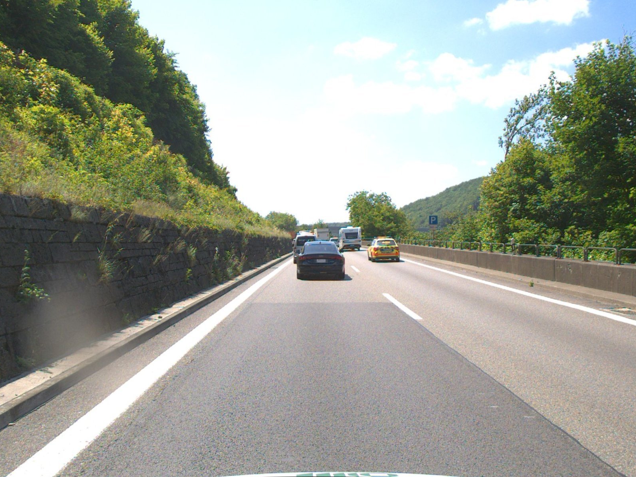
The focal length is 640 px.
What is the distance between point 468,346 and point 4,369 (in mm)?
6133

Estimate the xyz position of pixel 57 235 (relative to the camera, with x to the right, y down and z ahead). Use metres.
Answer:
(-3.56, -0.03, 8.74)

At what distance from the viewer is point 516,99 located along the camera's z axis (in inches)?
1975

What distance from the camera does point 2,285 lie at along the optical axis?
679 centimetres

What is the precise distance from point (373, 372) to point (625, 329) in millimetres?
6052

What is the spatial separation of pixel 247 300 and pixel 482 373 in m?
9.70

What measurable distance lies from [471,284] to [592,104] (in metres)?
8.34

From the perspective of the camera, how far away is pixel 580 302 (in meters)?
15.6

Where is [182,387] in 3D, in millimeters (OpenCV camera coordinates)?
(-1406, 1476, 6658)

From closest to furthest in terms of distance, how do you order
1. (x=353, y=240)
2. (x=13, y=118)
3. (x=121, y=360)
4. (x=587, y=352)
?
(x=121, y=360) < (x=587, y=352) < (x=13, y=118) < (x=353, y=240)

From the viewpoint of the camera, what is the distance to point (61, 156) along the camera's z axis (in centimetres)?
1392

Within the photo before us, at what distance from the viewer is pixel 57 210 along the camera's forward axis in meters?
9.00

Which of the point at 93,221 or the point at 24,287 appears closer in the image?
the point at 24,287

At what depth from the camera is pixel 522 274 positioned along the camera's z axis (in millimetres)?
23894

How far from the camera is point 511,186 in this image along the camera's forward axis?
37.7m

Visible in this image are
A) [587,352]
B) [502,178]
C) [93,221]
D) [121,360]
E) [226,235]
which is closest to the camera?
[121,360]

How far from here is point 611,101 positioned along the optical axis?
2382cm

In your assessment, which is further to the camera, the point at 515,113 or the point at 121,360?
the point at 515,113

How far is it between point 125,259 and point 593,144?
60.2 feet

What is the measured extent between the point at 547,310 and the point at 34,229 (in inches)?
420

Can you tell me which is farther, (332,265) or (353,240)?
(353,240)

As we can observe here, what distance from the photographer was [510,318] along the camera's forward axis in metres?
12.8

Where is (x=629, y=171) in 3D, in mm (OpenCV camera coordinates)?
(10754, -2213, 22208)
